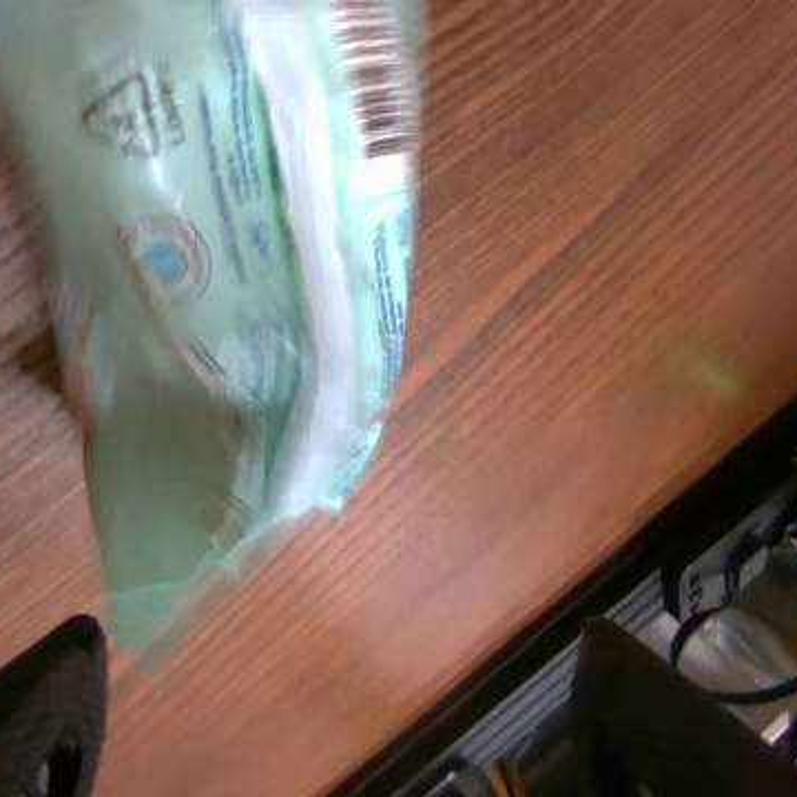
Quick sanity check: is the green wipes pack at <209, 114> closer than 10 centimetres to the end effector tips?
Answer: Yes.
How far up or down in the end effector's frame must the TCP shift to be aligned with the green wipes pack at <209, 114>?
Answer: Up: 6.4 centimetres.
